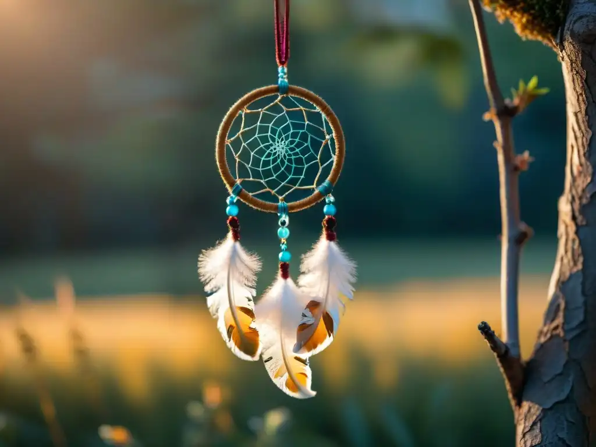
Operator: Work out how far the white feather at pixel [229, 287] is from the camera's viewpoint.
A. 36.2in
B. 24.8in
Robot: B. 24.8in
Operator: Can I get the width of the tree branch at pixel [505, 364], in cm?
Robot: 1.7cm
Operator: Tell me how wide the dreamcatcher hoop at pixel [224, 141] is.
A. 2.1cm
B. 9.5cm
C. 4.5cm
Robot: B. 9.5cm
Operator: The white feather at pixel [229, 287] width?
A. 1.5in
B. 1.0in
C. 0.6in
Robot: A. 1.5in
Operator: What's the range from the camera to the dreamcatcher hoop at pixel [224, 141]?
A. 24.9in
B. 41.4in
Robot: A. 24.9in
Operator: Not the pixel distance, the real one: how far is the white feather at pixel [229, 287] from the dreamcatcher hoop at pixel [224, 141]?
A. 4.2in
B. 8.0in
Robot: A. 4.2in
